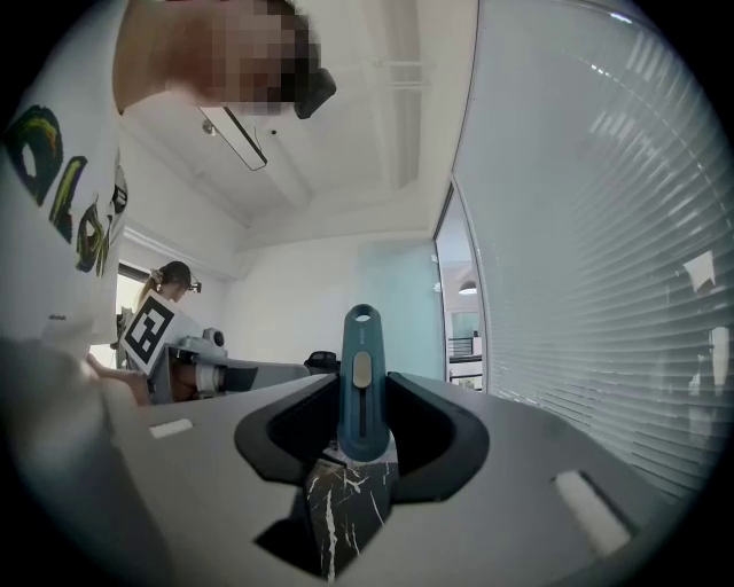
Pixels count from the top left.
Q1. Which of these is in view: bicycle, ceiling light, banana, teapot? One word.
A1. Light

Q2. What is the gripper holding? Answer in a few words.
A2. A utility knife

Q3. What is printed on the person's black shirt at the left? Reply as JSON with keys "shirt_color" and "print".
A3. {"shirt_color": "white, not black", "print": "large dark letters with colourful streaks"}

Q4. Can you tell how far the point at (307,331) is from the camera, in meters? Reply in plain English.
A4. Looks like 2.01 m.

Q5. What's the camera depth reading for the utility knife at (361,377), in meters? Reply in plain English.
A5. It's roughly 0.10 m from the lens.

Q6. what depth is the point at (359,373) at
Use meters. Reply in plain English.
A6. I'd estimate 0.10 m.

